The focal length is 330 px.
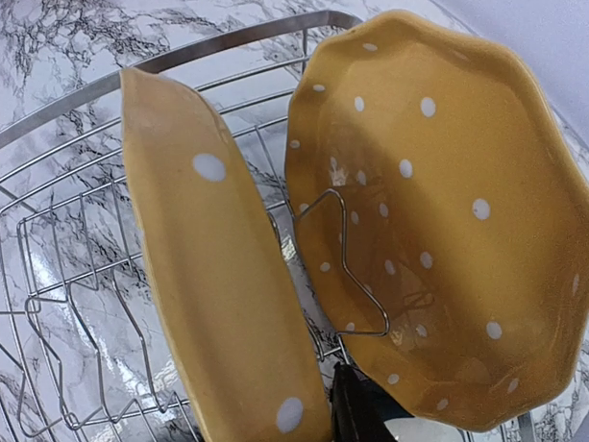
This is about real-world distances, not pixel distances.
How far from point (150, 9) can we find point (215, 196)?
349 mm

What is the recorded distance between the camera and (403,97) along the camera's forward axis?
0.412 ft

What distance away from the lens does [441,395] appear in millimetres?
141

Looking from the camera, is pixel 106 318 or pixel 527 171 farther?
pixel 106 318

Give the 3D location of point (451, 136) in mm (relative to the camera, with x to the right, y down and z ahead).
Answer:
(58, -31, 110)

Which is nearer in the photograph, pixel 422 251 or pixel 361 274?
pixel 422 251

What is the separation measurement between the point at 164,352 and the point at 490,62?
26.0 cm

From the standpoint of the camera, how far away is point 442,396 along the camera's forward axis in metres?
0.140

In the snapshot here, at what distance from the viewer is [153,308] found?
23.2 cm

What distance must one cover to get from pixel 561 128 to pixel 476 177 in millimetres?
341

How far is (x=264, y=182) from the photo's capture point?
25.9cm

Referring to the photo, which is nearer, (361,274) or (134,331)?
(361,274)

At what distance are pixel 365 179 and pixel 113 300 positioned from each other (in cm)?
20.9

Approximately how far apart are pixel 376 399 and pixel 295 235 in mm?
124

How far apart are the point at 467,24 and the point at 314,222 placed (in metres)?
0.331

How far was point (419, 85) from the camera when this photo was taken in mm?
115

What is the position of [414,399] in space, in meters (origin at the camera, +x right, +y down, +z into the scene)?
(0.067, 0.098, 0.156)

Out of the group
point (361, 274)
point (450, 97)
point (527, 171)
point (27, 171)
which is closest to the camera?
point (527, 171)

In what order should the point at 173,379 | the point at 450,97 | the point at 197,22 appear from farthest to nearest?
the point at 197,22 → the point at 173,379 → the point at 450,97

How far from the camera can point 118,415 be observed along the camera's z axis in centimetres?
21.0

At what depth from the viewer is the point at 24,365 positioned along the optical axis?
209mm

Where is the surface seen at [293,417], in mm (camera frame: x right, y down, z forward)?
(0, 44, 65)

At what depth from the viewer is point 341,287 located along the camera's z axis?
216mm
